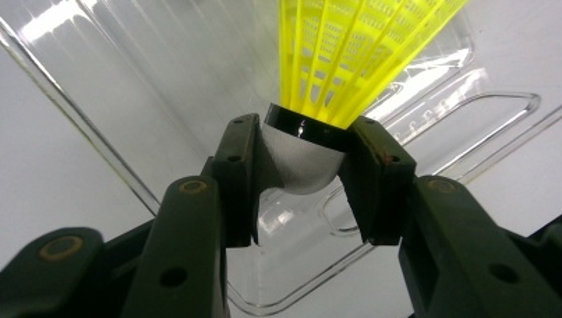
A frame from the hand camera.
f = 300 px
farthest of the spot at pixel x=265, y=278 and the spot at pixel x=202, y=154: the spot at pixel x=265, y=278
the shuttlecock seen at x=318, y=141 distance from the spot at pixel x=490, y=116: 14 cm
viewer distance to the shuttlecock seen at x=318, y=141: 9 cm
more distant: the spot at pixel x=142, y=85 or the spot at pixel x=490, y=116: the spot at pixel x=490, y=116
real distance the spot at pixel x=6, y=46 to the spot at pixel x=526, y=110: 27 cm
